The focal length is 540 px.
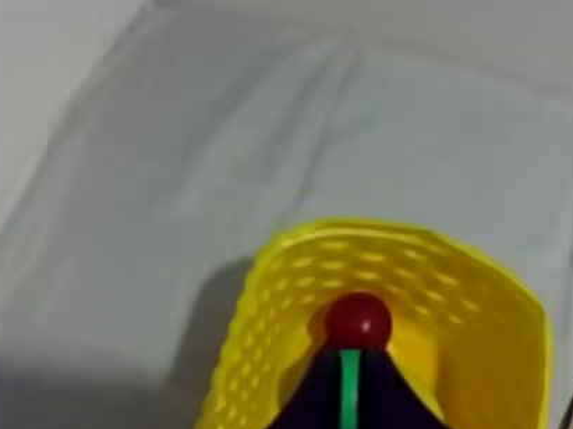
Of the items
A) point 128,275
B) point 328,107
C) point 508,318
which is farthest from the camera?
point 328,107

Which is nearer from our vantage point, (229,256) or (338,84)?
(229,256)

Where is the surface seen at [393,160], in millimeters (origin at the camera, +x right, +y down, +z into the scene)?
(107, -54, 532)

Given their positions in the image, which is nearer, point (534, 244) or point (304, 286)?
point (304, 286)

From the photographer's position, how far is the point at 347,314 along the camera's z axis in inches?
15.29

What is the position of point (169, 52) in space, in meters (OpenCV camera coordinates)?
(-0.143, -0.195, 0.619)

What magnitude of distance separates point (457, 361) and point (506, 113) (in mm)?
326

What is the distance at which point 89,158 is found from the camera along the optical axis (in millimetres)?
531

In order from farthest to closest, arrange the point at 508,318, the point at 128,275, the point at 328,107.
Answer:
the point at 328,107 → the point at 128,275 → the point at 508,318

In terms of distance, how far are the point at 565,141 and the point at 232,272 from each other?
411mm

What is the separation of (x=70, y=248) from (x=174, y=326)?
0.13 m

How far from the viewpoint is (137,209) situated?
49.4 cm

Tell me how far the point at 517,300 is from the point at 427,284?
0.07 meters

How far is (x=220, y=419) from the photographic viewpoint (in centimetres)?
29.2

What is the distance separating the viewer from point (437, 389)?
0.40m

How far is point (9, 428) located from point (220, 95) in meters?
0.40

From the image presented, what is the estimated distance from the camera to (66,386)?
1.310 feet

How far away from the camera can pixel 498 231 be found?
1.609 ft

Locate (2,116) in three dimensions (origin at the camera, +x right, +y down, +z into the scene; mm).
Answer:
(-274, -95, 460)

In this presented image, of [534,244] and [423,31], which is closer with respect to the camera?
[534,244]

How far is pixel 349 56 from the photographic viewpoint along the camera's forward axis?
0.62 metres

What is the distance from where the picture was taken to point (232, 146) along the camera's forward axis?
21.09 inches

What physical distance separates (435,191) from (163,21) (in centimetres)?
40.8
